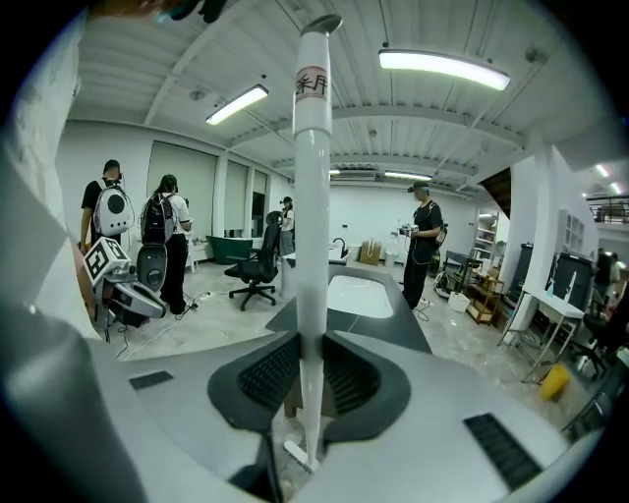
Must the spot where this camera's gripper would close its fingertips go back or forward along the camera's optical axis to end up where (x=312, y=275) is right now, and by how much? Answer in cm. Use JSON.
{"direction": "back", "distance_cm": 2.1}

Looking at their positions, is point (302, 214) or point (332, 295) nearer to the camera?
point (302, 214)

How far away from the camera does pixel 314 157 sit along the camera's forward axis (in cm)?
7.4

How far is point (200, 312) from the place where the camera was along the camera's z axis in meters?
1.398

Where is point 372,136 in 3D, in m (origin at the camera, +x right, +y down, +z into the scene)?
(1.133, -2.327, 2.308)

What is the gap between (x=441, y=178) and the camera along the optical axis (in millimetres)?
3130

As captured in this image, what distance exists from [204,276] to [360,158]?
13.971 feet

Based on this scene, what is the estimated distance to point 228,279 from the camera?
2335 millimetres

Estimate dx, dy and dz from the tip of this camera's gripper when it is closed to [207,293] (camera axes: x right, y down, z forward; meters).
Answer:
(-1.497, 0.472, 1.703)

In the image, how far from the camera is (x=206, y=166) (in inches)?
102.78

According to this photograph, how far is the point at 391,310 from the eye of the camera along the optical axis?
529mm

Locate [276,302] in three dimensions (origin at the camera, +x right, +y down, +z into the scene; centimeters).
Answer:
(-48.9, 59.7, 185.1)

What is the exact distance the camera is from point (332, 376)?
8.9 centimetres

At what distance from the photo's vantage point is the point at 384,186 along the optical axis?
13.807 feet

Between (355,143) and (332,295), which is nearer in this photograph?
(332,295)

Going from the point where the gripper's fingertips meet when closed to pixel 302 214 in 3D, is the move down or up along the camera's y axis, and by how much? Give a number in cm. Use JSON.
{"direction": "up", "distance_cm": 7.6}

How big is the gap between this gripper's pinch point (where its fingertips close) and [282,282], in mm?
1920

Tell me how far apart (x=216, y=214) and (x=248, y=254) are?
1.236 meters

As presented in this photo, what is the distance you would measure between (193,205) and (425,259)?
13.813ft

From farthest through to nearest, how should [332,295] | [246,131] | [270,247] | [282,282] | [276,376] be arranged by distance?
[246,131], [282,282], [270,247], [332,295], [276,376]

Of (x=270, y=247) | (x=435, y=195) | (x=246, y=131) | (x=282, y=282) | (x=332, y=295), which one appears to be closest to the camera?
(x=332, y=295)

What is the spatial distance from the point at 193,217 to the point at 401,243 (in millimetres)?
5591

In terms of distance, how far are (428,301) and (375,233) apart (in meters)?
2.912

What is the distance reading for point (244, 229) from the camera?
4.003 m

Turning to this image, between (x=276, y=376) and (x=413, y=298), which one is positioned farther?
(x=413, y=298)

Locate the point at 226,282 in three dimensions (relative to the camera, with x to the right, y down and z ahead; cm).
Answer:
(-144.7, 43.4, 222.7)

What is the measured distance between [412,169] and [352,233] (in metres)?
2.616
